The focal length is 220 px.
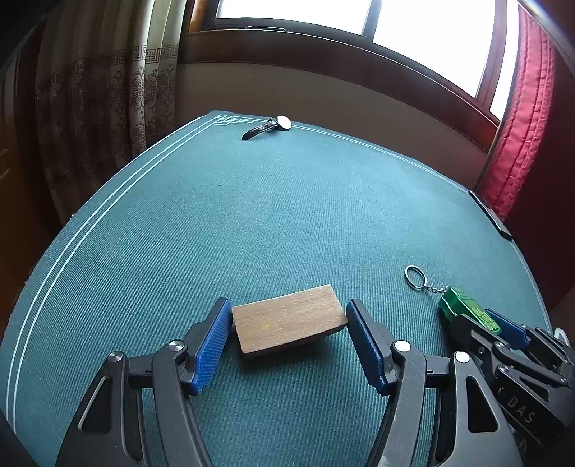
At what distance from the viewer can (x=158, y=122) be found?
0.543 m

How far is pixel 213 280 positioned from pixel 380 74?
0.647 m

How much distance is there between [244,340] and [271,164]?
220mm

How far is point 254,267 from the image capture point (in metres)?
0.155

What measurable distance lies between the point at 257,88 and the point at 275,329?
637 millimetres

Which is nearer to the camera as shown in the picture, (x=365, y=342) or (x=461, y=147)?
(x=365, y=342)

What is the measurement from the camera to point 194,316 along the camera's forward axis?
4.78 inches

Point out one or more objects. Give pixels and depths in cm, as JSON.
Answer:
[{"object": "green table mat", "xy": [252, 216], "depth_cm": 19.3}, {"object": "flat wooden block", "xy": [288, 322], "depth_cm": 10.9}]

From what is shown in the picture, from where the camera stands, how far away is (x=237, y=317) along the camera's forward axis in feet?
0.360

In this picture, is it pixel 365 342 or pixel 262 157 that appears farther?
pixel 262 157

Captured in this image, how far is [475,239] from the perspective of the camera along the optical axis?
0.258 metres

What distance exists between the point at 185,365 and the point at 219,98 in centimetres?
69.4

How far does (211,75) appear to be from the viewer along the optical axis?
1.613 feet

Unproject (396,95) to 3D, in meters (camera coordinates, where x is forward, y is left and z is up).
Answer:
(0.466, -0.306, 0.416)

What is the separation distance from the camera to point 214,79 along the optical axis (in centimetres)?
49.9

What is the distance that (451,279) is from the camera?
0.184 m

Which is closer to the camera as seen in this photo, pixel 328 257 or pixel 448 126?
pixel 328 257

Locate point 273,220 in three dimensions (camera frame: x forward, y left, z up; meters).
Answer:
(0.193, 0.013, 0.020)
